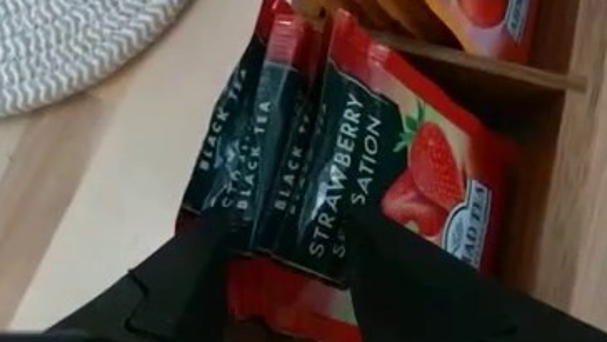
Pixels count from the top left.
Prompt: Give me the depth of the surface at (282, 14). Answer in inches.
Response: 4.7 in.

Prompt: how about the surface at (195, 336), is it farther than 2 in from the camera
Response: Yes

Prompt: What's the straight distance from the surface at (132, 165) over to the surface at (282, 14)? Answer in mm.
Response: About 88 mm, straight-line.

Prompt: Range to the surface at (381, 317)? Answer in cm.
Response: It's 8.9 cm away.

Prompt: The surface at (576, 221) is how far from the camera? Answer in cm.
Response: It's about 12.9 cm away.

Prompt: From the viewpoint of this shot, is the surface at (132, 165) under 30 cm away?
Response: Yes

